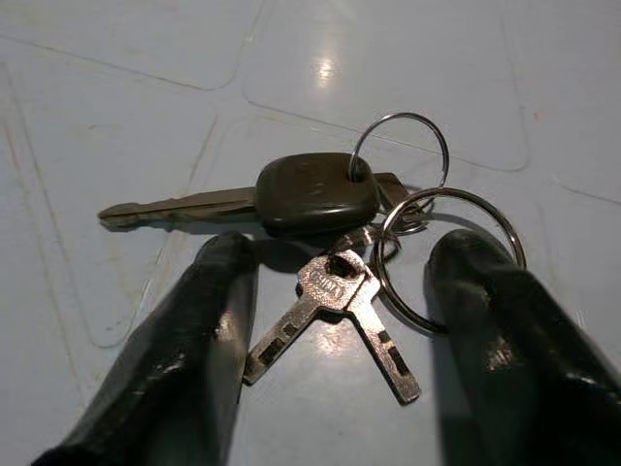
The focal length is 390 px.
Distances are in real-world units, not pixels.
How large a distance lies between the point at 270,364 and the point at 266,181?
46 mm

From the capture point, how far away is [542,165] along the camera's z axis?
13.5cm

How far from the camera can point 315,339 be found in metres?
0.099

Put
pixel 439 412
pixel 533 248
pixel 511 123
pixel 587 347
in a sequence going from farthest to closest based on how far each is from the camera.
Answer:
pixel 511 123 > pixel 533 248 > pixel 439 412 > pixel 587 347

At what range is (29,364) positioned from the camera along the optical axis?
0.301 feet

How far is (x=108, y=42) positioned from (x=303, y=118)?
0.083 metres

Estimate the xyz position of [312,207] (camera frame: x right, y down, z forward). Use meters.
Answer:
(0.001, -0.004, 0.097)

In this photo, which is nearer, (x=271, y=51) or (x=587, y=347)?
(x=587, y=347)

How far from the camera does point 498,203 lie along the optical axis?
123mm

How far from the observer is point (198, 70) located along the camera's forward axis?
5.78 inches

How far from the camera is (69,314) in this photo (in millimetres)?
98

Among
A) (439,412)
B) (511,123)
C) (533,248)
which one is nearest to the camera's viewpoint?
(439,412)

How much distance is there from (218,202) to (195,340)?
5.2 centimetres

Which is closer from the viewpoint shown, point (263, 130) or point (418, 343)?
point (418, 343)

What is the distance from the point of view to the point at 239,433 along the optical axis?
8.6 centimetres

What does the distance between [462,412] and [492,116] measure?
10.6 cm

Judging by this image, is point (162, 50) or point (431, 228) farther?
point (162, 50)

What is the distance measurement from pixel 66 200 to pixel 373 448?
0.343ft

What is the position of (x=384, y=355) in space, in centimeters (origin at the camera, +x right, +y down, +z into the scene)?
(1.8, 3.2, 9.4)

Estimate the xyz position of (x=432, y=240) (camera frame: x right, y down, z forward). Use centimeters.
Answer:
(3.7, 0.5, 11.7)

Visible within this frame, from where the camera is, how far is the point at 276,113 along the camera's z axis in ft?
0.451

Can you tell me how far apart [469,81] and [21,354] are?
6.74 inches

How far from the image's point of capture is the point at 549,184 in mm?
130
